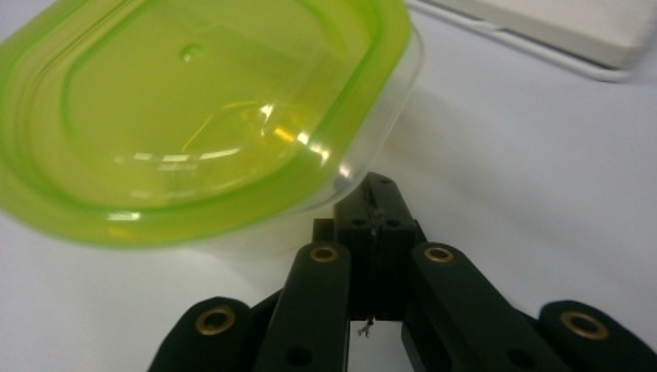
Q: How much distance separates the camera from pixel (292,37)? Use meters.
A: Approximately 0.164 meters
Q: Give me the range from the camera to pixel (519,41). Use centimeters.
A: Approximately 15.2 centimeters
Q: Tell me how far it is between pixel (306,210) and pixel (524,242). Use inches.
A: Approximately 2.9 inches
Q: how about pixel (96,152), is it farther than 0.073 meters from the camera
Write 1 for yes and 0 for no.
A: 1
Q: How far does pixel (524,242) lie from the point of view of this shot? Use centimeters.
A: Approximately 11.2 centimeters
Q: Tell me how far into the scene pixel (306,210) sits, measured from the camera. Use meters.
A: Approximately 0.103 meters
